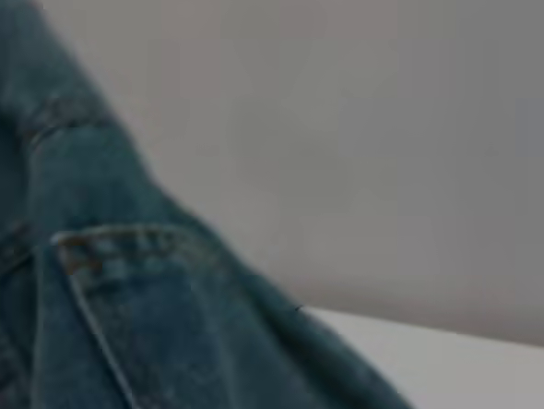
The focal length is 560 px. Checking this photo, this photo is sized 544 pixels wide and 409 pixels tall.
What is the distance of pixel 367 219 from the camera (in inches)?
14.48

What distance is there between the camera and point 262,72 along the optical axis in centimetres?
35.5

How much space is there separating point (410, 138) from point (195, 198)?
0.516 feet

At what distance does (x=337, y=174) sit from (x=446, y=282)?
9.9 cm

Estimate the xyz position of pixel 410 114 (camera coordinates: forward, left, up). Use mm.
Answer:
(334, -83, 54)

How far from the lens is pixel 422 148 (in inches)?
13.33

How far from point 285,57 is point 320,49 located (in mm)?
23

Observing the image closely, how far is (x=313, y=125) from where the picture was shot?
1.172 ft

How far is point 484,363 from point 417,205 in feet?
0.33

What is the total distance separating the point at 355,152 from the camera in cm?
35.5

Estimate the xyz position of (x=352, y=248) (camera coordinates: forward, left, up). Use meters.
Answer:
(0.379, -0.055, -0.030)

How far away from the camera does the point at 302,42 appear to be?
1.116 ft

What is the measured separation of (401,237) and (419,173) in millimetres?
46

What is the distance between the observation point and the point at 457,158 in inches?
13.09

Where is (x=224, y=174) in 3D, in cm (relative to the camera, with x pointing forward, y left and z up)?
(38.9, 3.3, 2.1)

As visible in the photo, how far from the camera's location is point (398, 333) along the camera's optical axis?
0.35 metres

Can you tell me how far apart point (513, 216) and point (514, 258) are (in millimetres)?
27

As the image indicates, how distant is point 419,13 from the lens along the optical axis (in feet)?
1.03
